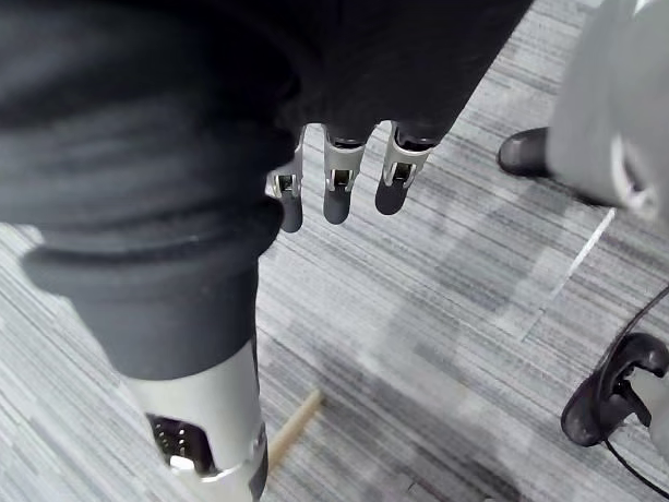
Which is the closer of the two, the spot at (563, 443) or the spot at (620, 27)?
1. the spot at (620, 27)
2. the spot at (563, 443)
1
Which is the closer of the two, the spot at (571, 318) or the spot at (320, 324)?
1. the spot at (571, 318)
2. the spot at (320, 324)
1
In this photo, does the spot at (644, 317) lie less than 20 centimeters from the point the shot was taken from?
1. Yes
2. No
2
